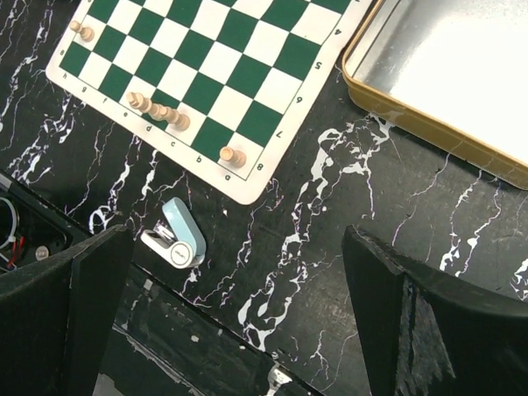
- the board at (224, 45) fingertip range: 0.30 meters
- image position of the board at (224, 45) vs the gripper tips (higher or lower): higher
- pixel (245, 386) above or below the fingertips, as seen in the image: below
